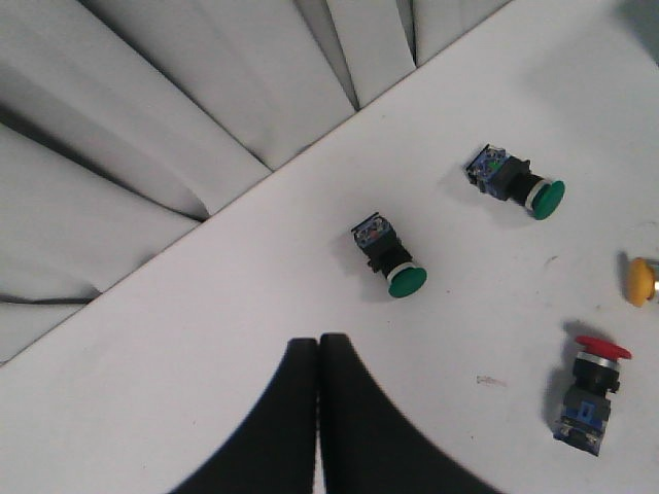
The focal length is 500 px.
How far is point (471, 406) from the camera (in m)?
0.420
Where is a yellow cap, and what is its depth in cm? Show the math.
Position in the image: (640, 281)
Opposite edges: (640, 258), (640, 306)
Apparent span = 306 - 258 = 48 px
True span ≈ 3.6 cm
Depth = focal length · true span / apparent span = 500 · 3.6 / 48 = 37.5 cm
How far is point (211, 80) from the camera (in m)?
0.427
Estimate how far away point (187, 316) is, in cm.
53.3
